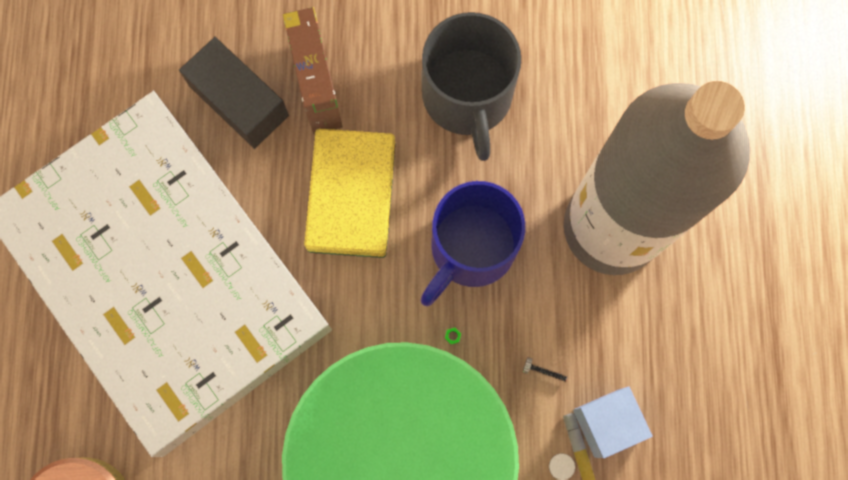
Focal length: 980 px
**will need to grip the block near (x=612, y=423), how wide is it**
about 4.8 cm

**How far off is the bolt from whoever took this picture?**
about 82.7 cm

